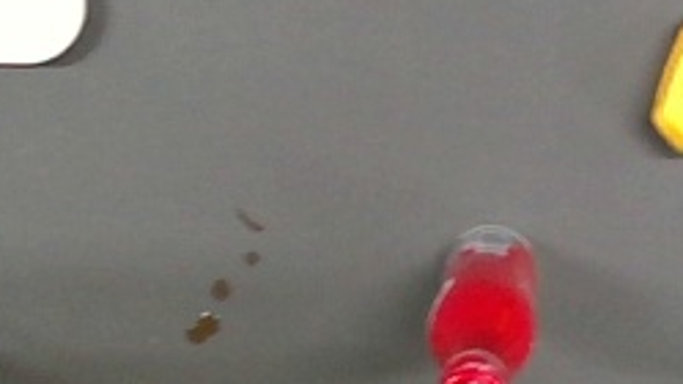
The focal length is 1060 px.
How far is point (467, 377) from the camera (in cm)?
45.3
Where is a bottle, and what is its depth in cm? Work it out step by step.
Location: (484, 308)
Edge pixels: (429, 326), (536, 326)
Size in pixels = 536 − 429 = 107 px
Real size ≈ 5.2 cm
Distance = focal length × real size ÷ size in pixels = 1060 × 5.2 ÷ 107 = 51.5 cm
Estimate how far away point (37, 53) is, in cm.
60.8
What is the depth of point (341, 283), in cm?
63.0
